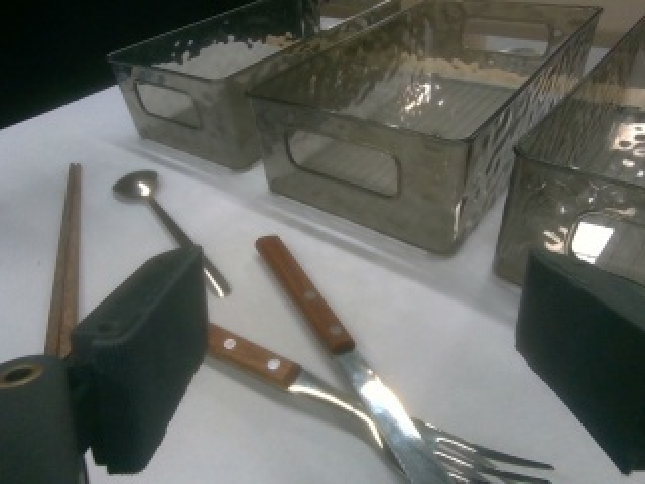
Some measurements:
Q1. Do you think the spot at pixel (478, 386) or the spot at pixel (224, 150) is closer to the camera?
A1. The spot at pixel (478, 386) is closer.

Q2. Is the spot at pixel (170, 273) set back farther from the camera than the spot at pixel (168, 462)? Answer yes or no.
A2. No.

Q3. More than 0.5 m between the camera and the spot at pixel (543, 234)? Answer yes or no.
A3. No.

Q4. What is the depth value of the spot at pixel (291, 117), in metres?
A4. Depth: 0.267 m.

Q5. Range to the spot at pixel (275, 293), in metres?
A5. About 0.251 m from the camera.

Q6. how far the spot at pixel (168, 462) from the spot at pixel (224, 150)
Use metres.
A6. Best guess: 0.235 m.

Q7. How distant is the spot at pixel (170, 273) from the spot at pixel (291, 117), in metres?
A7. They're about 0.204 m apart.

